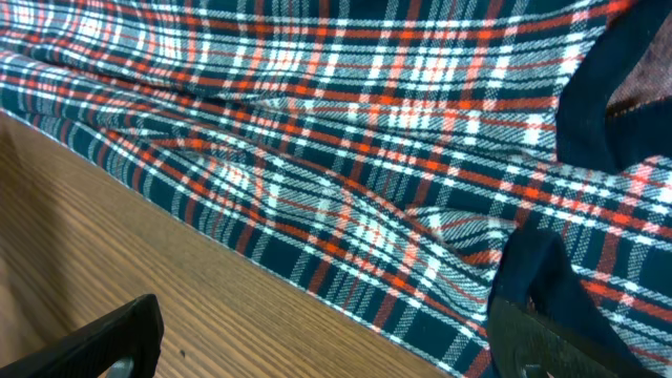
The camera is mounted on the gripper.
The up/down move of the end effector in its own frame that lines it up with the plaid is 2.0 centimeters up.
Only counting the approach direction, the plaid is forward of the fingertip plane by 12.8 centimeters.
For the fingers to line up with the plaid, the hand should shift 0.2 centimeters to the left.
